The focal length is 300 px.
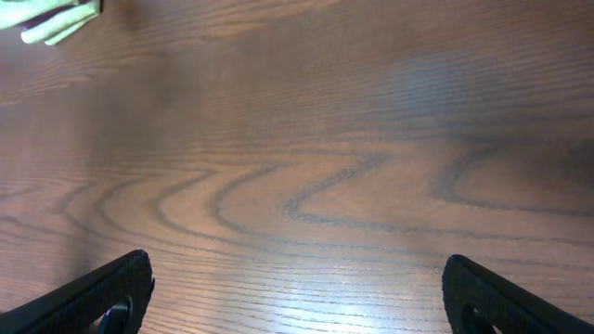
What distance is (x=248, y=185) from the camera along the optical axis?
328mm

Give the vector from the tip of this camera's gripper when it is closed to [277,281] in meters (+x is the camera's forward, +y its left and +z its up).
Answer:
(0.197, 0.017, -0.077)

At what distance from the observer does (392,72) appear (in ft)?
0.94

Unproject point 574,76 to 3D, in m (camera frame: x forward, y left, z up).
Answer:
(0.225, -0.211, 0.067)

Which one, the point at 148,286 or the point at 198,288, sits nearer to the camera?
the point at 148,286

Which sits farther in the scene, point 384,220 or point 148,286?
point 384,220

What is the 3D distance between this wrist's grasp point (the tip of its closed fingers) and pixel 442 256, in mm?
188

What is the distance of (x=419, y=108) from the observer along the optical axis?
0.27 meters

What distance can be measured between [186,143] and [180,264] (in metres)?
0.15

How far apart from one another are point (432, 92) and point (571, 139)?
10.4 cm

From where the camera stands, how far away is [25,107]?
0.58m

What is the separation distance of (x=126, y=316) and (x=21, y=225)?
0.59 meters

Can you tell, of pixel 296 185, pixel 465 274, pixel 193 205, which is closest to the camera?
pixel 465 274

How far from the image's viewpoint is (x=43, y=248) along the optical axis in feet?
1.52

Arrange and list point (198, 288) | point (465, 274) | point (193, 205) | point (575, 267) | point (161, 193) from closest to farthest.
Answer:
point (465, 274)
point (575, 267)
point (198, 288)
point (193, 205)
point (161, 193)

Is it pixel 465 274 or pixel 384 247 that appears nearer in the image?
pixel 465 274

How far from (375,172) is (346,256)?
80 millimetres

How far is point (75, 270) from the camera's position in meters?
0.42

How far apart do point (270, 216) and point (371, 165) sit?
0.11 metres

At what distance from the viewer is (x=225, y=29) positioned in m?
0.39

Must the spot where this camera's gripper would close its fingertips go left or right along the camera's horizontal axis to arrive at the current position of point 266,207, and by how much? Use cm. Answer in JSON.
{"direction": "left", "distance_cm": 2.8}

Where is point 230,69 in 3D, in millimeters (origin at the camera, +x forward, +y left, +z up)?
(375, 79, 121)

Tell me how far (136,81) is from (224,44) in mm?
163

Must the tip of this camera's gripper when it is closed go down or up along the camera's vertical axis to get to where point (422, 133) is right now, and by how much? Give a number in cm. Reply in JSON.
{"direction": "up", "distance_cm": 6.3}

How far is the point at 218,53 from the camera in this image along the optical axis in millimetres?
390

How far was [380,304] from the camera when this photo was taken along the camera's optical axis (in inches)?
9.79

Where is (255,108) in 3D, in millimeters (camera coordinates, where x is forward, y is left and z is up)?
(345, 44, 66)
